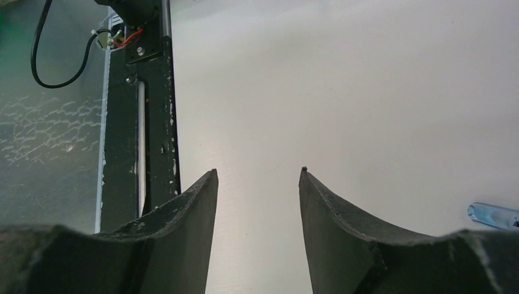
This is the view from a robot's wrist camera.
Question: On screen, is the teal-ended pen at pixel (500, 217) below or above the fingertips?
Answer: Below

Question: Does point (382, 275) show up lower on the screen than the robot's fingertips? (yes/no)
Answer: Yes

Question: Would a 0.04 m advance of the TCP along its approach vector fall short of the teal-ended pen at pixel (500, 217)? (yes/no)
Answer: No

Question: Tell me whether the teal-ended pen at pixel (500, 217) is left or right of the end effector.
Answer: right

